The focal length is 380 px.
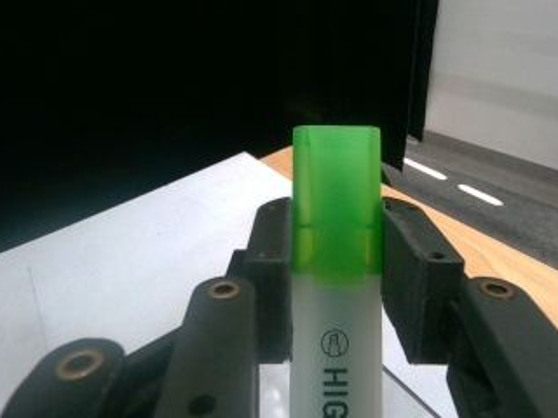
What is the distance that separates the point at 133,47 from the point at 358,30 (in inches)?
27.50

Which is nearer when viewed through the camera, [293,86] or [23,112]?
[23,112]

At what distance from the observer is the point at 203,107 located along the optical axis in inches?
43.23

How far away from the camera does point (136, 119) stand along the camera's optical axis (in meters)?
0.982

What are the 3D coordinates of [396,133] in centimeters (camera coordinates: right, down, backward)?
(42.2, -27.2, -133.1)

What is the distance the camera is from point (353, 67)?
50.79 inches

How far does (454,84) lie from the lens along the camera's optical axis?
5.152ft

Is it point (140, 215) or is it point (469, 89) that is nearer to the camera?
point (140, 215)

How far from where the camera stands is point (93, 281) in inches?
15.02

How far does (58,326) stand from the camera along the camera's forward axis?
0.342 metres

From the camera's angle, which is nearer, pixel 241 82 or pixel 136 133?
pixel 136 133

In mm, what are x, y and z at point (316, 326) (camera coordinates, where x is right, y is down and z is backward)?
(9, 28, -90)

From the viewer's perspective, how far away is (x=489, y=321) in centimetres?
5.9

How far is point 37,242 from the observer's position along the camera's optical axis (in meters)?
0.445

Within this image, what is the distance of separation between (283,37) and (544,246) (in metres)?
1.096

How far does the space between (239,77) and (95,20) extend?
0.415 meters

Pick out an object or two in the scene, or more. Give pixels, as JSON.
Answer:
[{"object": "green-capped highlighter", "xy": [335, 288]}]

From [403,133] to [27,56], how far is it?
3.544ft
